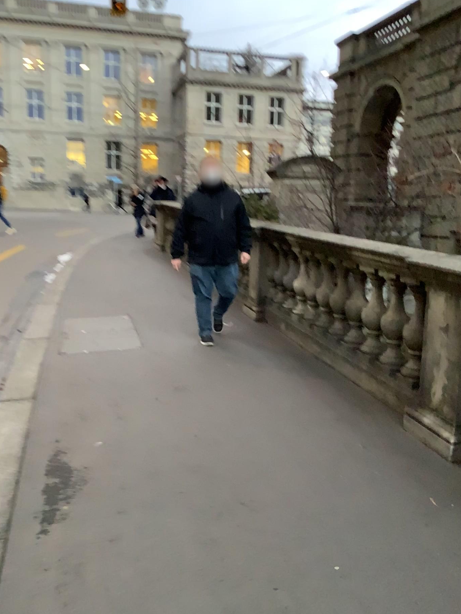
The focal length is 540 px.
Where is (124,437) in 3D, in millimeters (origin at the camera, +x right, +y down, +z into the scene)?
(-623, 763, 3159)

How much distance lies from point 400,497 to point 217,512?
2.86 ft

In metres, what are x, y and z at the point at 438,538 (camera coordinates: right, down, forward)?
(0.88, 0.97, 2.28)

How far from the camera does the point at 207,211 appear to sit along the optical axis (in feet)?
15.8

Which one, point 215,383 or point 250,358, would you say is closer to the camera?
point 215,383

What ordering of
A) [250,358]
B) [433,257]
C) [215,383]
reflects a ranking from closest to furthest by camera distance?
1. [433,257]
2. [215,383]
3. [250,358]

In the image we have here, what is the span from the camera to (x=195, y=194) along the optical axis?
4862mm

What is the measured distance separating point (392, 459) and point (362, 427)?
424 mm

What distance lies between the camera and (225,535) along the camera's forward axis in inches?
90.2

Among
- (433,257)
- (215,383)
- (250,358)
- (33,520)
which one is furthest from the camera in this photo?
(250,358)

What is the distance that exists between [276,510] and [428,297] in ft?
4.88

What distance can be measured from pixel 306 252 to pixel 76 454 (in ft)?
9.23

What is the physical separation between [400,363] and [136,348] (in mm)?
2363

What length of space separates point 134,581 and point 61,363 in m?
2.72

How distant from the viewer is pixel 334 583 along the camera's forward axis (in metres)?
2.03

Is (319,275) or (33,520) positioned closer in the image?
(33,520)

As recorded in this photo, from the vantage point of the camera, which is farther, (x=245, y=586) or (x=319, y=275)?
(x=319, y=275)

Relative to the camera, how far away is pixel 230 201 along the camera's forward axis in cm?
491

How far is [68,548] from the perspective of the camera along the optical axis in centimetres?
222

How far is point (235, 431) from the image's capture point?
10.6 feet

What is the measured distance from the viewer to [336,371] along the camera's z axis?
14.1ft

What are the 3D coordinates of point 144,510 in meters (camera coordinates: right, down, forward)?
(-0.39, 0.93, 2.47)

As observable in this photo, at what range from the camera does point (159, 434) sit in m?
3.19
